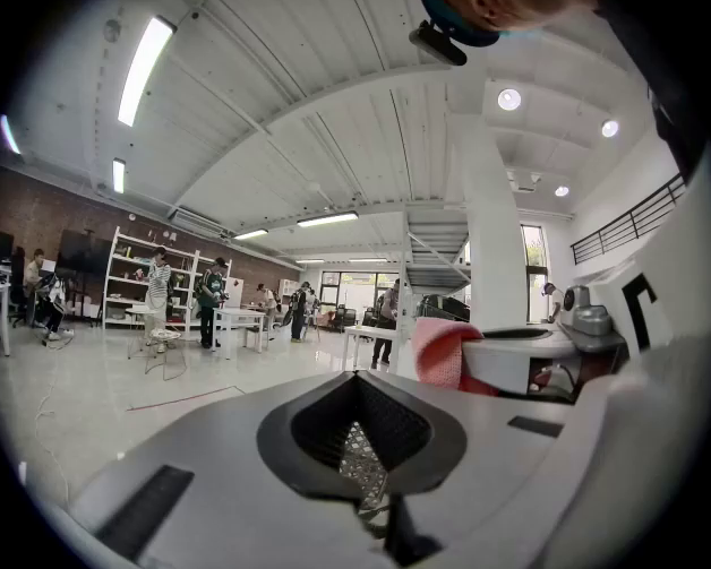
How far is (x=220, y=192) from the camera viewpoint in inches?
96.59

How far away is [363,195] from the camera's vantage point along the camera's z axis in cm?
259.4

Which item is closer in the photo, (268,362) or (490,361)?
(490,361)

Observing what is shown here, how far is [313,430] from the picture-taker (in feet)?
0.206

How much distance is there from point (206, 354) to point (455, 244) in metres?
4.013

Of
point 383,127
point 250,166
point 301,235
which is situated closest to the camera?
point 383,127

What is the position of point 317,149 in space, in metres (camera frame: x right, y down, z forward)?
(-0.463, -1.667, 1.745)

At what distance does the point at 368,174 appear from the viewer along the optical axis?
212.9 centimetres

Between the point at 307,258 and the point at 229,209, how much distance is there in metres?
2.500

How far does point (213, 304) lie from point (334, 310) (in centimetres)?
318.9

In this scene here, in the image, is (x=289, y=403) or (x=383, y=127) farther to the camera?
(x=383, y=127)

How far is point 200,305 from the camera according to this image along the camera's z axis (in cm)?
251.0

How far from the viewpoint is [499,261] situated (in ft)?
2.349

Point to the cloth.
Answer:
(442,351)

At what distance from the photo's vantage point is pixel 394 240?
14.054 feet

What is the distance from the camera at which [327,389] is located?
0.080 meters

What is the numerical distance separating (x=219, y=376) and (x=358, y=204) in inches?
136.06

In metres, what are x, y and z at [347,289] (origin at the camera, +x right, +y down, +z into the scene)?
(-0.252, 0.135, 5.024)
